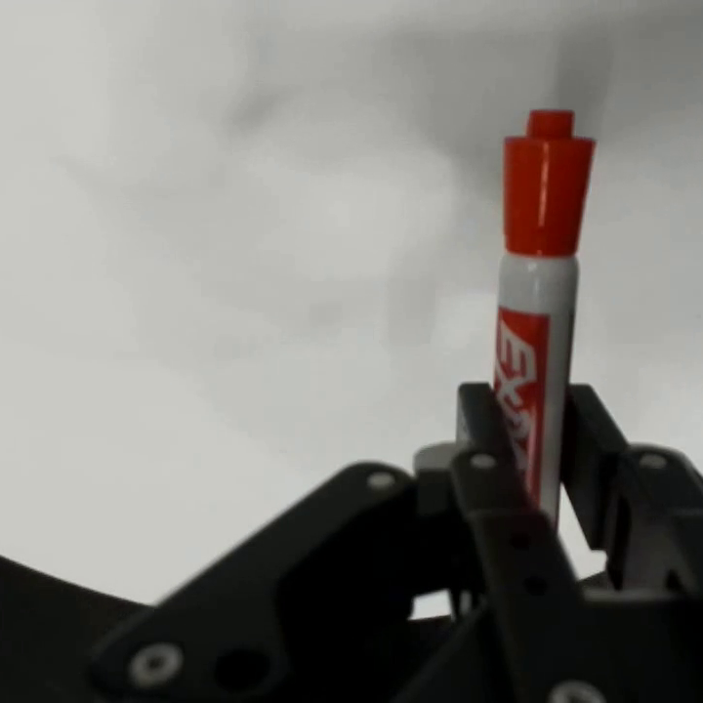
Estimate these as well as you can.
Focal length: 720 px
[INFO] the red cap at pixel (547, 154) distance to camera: 0.143 meters.
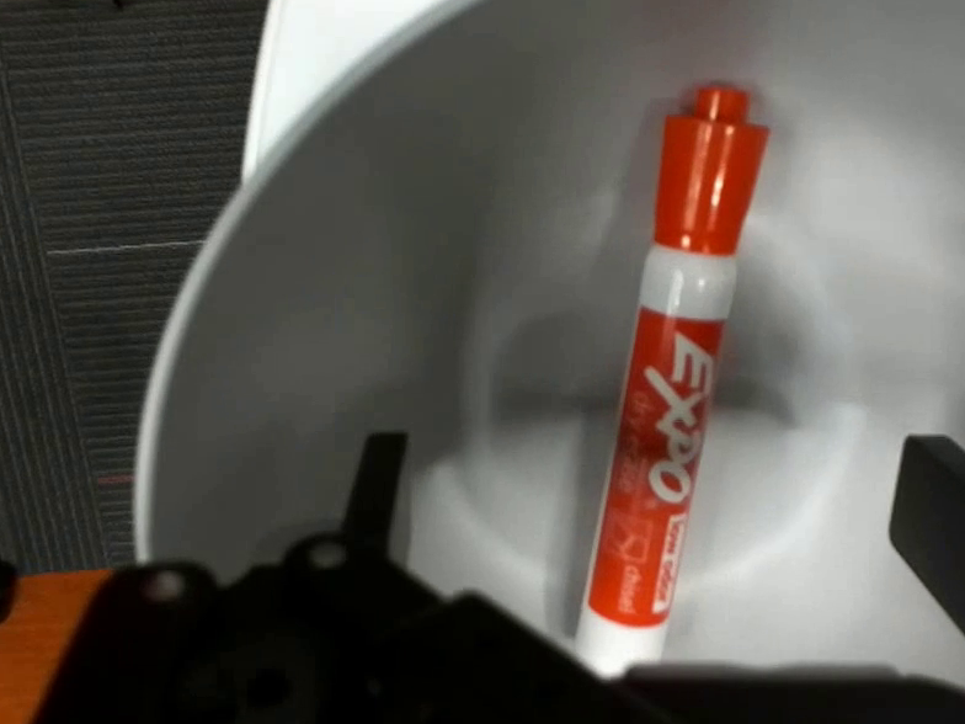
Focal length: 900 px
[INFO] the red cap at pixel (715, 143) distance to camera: 0.153 meters.
